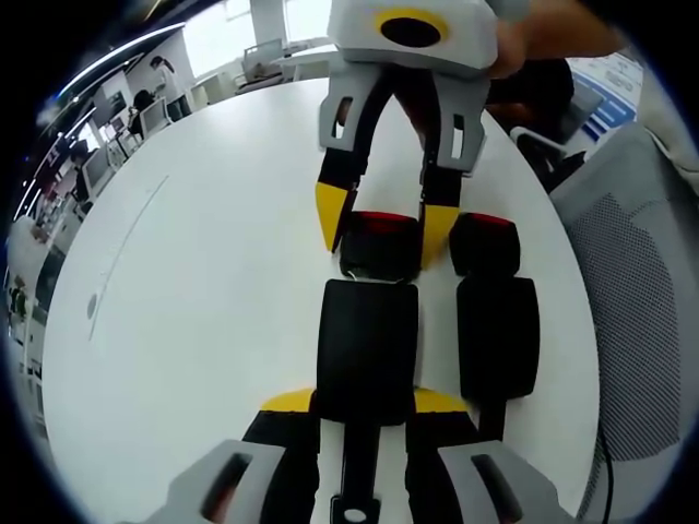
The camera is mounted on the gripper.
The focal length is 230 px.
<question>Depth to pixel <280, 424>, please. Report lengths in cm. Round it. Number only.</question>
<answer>7</answer>
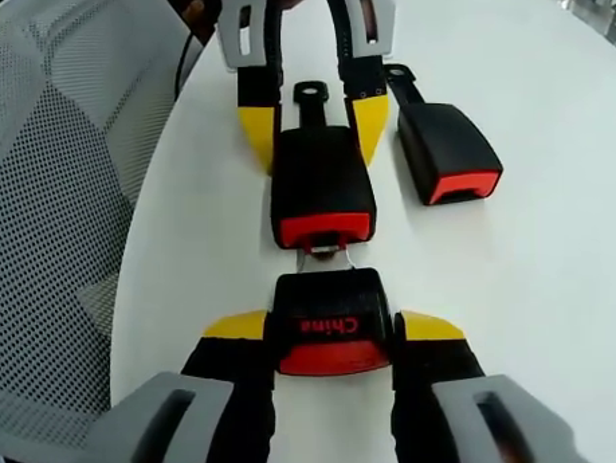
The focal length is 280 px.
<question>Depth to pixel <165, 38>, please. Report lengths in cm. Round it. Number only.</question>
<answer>25</answer>
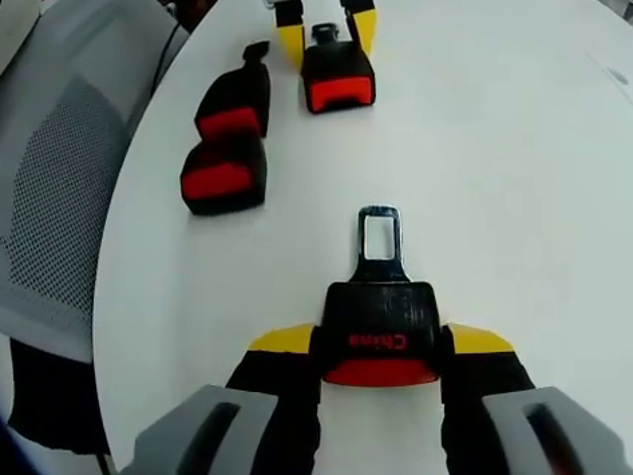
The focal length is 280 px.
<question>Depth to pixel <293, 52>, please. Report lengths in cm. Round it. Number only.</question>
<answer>20</answer>
